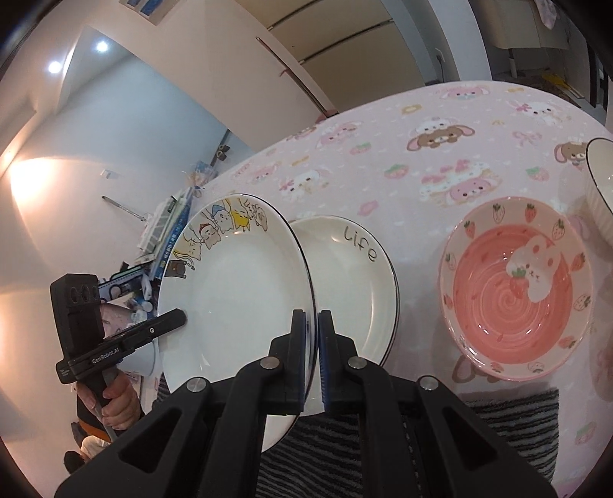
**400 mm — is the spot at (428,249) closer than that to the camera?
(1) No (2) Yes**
(2)

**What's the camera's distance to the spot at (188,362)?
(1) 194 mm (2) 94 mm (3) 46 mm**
(1)

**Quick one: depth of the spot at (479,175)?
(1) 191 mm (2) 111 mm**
(1)

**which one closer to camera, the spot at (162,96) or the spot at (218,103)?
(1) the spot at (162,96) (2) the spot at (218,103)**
(2)

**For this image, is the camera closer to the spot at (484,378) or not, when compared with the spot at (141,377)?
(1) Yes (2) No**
(1)

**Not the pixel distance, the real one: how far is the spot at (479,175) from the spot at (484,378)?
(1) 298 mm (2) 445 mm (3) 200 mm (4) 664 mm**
(3)

